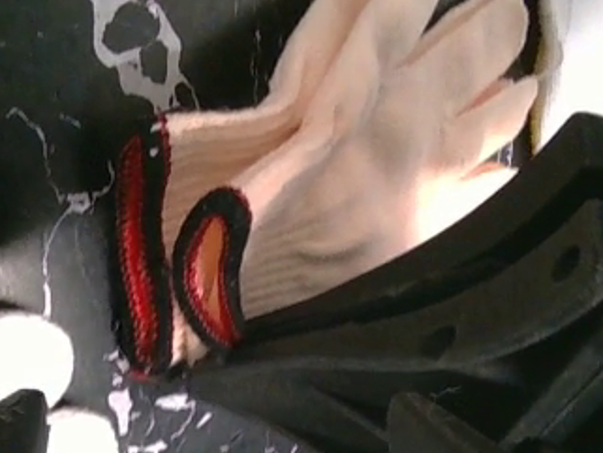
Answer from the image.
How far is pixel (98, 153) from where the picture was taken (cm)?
17.9 centimeters or so.

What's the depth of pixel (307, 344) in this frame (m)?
Roughly 0.185 meters.

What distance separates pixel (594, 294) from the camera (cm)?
13.1 centimeters.

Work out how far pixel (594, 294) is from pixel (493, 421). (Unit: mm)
~45 millimeters

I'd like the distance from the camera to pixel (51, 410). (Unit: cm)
Estimated at 17.8 centimeters.

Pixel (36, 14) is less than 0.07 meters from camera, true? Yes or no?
no

